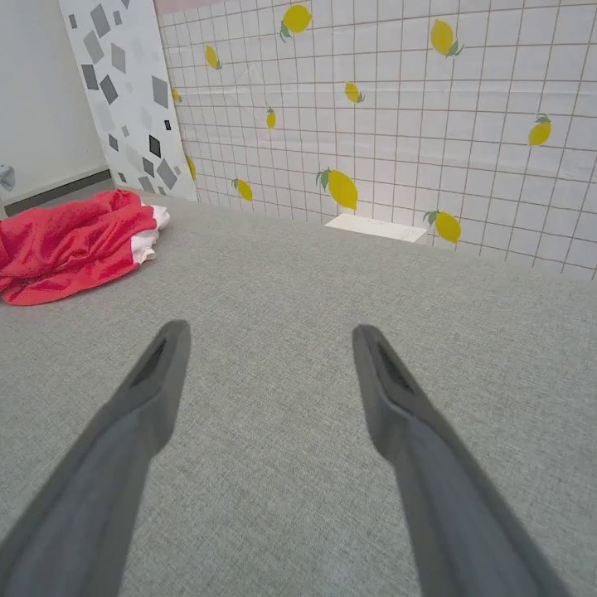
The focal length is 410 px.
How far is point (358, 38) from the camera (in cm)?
73.6
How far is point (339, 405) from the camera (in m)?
0.232
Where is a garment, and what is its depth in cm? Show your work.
Location: (32, 249)
Opposite edges: (8, 218), (32, 304)
Span in pixels = sqrt((32 - 8)**2 + (304 - 218)**2) = 89 px
True span ~ 8.2 cm
Distance = focal length * true span / span in pixels = 410 * 8.2 / 89 = 37.8 cm
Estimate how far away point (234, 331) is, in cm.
30.1
